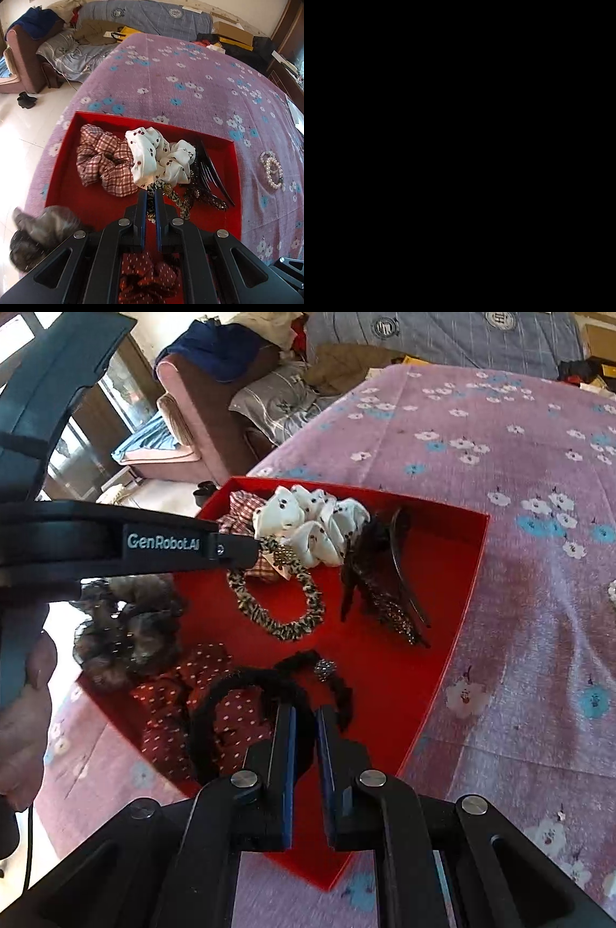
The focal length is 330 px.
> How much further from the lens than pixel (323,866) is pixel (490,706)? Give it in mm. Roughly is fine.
26 millimetres
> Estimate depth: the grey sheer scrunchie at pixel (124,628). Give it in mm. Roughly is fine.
203 millimetres
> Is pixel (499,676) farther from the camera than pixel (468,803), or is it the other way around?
pixel (499,676)
